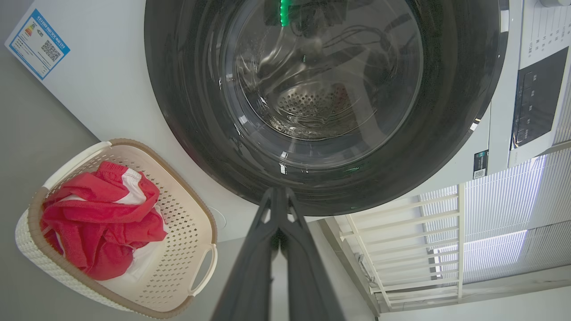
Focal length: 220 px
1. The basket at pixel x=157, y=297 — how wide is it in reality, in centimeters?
29.7 cm
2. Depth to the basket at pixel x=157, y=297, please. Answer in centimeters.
39.1 cm
